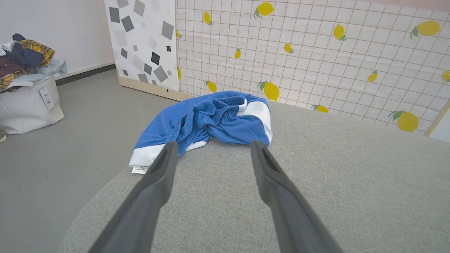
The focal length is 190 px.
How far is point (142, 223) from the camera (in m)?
0.07
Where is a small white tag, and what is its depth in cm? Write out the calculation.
Location: (45, 93)
Endpoints: (42, 88), (50, 108)
Size in pixels = √((50 − 42)² + (108 − 88)²) = 22 px
Physical size ≈ 10.9 cm
Distance = focal length × physical size ÷ size in pixels = 190 × 10.9 ÷ 22 = 94.1 cm
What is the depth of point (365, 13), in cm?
66.6
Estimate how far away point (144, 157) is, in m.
0.28
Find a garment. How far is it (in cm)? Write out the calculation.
Location: (225, 115)
Endpoints: (140, 136), (269, 114)
Size in pixels = √((269 − 140)² + (136 − 114)²) = 131 px
Physical size ≈ 21.8 cm
Distance = focal length × physical size ÷ size in pixels = 190 × 21.8 ÷ 131 = 31.6 cm
